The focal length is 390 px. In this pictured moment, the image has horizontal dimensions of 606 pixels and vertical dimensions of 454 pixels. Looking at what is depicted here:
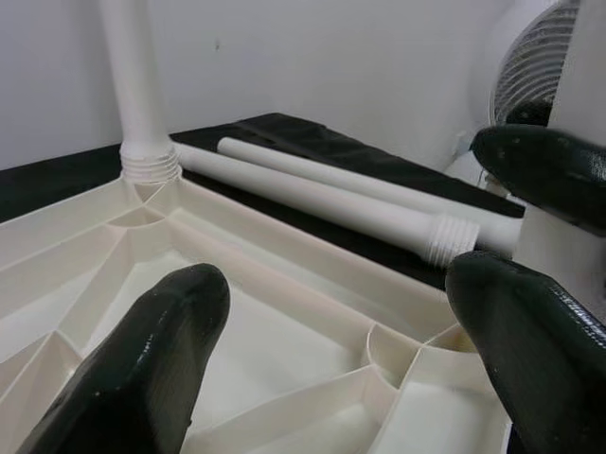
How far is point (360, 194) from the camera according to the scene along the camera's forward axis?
0.399 meters

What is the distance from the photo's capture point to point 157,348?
64 millimetres

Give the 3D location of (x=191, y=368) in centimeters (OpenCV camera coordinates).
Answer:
(-2.3, 2.8, 7.8)

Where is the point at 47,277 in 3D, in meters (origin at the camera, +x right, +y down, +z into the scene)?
(-0.176, 0.033, 0.261)

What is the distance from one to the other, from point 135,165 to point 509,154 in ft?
0.913

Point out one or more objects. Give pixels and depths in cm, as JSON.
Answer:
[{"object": "fan", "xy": [540, 67], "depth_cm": 46.6}]

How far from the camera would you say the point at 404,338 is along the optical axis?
0.231 metres

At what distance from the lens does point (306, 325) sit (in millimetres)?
259

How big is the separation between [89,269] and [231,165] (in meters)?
0.177

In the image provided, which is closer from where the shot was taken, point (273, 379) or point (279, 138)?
point (273, 379)

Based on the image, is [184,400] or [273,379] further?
[273,379]

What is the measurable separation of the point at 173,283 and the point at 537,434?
74 mm

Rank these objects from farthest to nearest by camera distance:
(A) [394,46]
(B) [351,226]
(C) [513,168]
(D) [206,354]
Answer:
(A) [394,46]
(B) [351,226]
(C) [513,168]
(D) [206,354]

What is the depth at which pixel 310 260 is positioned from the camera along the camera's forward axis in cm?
29.8

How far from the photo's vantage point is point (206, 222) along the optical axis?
335mm

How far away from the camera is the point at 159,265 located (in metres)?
0.295

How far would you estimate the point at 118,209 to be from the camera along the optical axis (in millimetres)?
318
